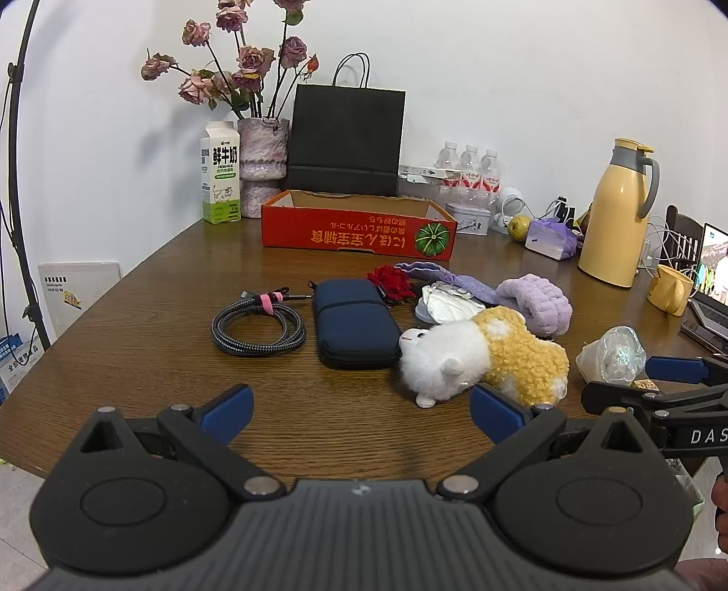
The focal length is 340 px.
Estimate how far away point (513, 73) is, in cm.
73.9
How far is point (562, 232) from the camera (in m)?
0.686
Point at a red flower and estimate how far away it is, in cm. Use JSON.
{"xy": [387, 277], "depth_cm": 38.8}
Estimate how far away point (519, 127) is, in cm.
81.3
